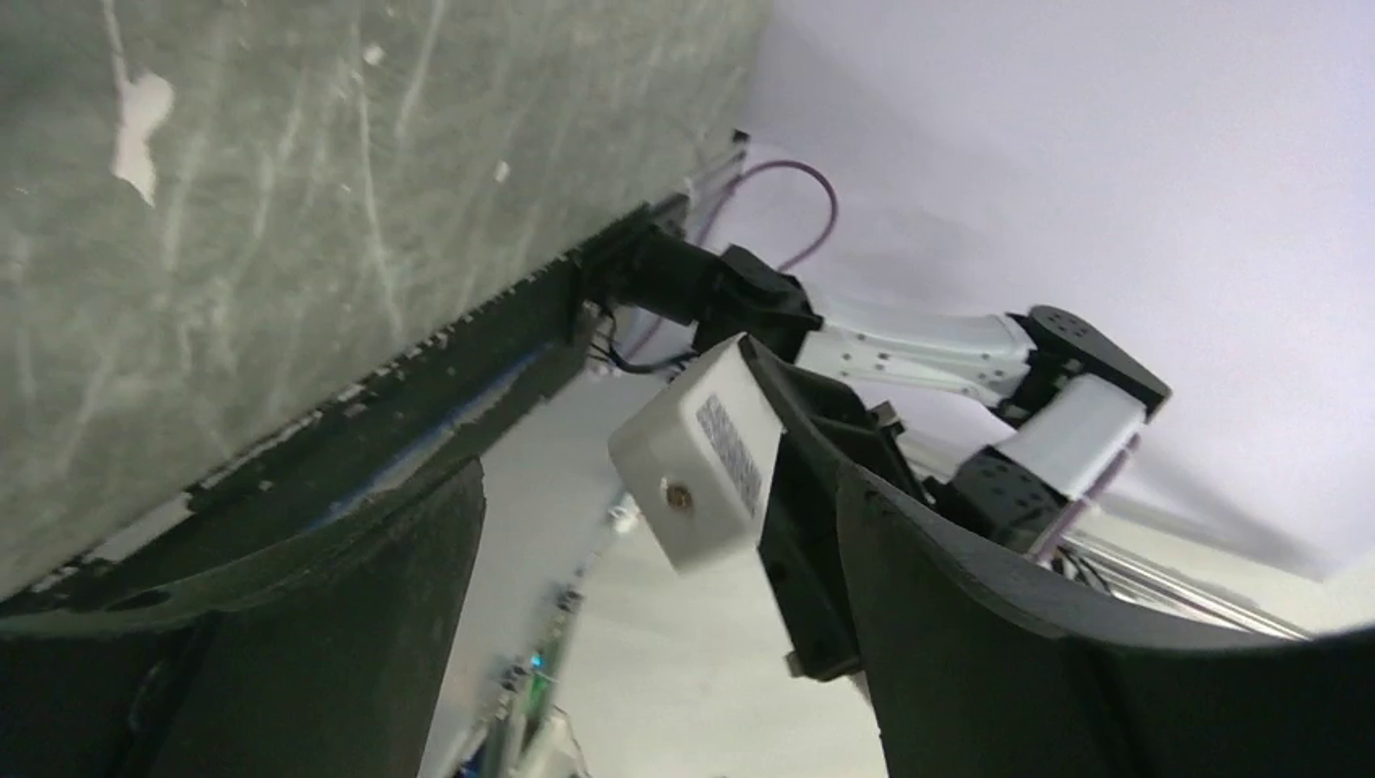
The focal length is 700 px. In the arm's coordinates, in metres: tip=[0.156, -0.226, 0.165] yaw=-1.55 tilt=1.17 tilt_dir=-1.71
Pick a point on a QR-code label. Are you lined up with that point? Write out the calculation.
QR-code label: at (714, 420)
Going straight down, the gripper lands at: (657, 475)
Error right in the image ~ 0.018 m
Error up in the image ~ -0.002 m
Image right, in the arm's axes = (cos(yaw), sin(yaw)) = (cos(-1.55), sin(-1.55)) = (0.021, -1.000)
Image up, in the arm's axes = (-sin(yaw), cos(yaw)) = (1.000, 0.021)
Move = error right * image right + error up * image up = 0.018 * (0.021, -1.000) + (-0.002) * (1.000, 0.021) = (-0.002, -0.018) m
Target = tip + move = (0.156, -0.226) + (-0.002, -0.018) = (0.154, -0.244) m
Distance to move = sqrt((-0.002)**2 + (-0.018)**2) = 0.018 m
Lined up (within 0.02 m)? 0.018 < 0.02, so yes
